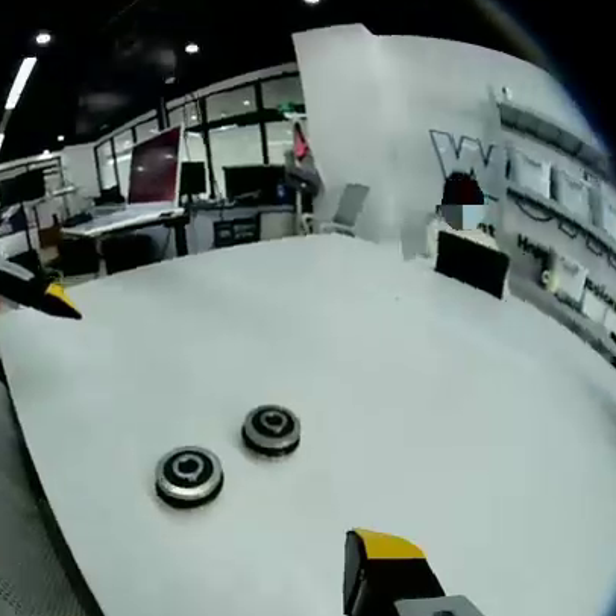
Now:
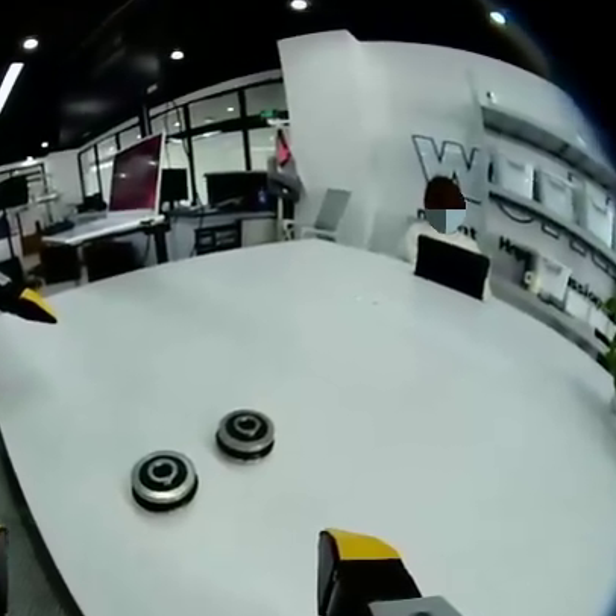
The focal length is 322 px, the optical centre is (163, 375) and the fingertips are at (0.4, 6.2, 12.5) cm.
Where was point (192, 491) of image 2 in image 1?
[217, 487]
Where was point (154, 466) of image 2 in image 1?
[179, 462]
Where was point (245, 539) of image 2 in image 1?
[270, 538]
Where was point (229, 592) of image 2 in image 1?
[253, 593]
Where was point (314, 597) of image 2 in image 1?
[340, 595]
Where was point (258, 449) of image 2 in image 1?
[284, 446]
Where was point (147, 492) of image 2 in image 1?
[172, 488]
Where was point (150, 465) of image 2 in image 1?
[175, 460]
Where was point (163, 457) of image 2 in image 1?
[188, 452]
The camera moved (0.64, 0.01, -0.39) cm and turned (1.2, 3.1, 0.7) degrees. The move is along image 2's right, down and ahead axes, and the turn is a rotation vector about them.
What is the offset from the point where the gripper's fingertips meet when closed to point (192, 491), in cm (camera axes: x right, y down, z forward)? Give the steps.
Match in image 1: (217, 487)
Lens distortion: small
Corrected for the turn = (217, 487) rotated by (-1.2, -3.1, -0.7) degrees = (201, 493)
Shift in x = 201 - 192 = 9 px, too small to triangulate
Depth by eye ≈ 19.6 cm
Right of the camera ≈ 1.8 cm
Down from the camera ≈ 7.4 cm
From the fingertips = (right, down, depth) - fingertips = (1.8, 7.4, 19.6) - (0.4, 6.2, 12.5) = (1.4, 1.2, 7.1) cm
Between the fingers? no
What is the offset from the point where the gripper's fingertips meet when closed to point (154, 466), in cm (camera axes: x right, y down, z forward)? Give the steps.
Match in image 1: (179, 462)
Lens distortion: small
Corrected for the turn = (179, 462) rotated by (-1.2, -3.1, -0.7) degrees = (163, 469)
Shift in x = 163 - 154 = 9 px, too small to triangulate
Depth by eye ≈ 20.9 cm
Right of the camera ≈ -0.7 cm
Down from the camera ≈ 6.1 cm
From the fingertips = (right, down, depth) - fingertips = (-0.7, 6.1, 20.9) - (0.4, 6.2, 12.5) = (-1.1, -0.1, 8.4) cm
Between the fingers? no
